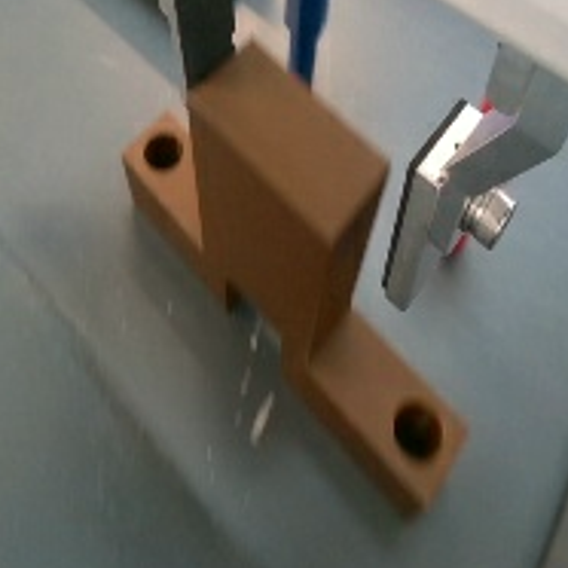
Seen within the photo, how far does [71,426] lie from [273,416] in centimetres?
8.4

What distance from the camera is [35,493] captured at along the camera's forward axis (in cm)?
15.7

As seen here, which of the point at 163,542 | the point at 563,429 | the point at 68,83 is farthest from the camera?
the point at 68,83

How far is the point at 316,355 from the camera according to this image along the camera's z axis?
0.195m

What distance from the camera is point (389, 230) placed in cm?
25.6

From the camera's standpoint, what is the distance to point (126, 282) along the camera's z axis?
236 millimetres

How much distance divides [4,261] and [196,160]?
0.119 metres

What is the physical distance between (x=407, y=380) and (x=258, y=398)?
68 mm

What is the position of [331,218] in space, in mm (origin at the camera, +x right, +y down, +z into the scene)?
(13, -14, 135)

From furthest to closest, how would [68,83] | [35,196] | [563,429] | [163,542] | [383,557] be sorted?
[68,83], [35,196], [563,429], [383,557], [163,542]

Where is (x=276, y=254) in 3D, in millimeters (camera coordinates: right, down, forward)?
(-3, -7, 162)

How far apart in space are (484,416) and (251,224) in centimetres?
13.3

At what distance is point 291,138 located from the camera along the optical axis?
0.475 ft

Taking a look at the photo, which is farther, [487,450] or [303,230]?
[487,450]

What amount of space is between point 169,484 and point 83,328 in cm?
7.7

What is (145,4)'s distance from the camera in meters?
0.310

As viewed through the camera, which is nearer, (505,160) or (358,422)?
(505,160)

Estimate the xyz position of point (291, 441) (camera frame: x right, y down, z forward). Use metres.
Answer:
(0.003, 0.052, 0.213)

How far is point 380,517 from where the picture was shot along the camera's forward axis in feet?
0.667

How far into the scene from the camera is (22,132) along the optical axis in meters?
0.267

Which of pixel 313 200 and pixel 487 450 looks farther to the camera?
pixel 487 450

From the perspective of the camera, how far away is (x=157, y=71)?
0.950ft

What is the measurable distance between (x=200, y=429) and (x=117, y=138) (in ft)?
0.450
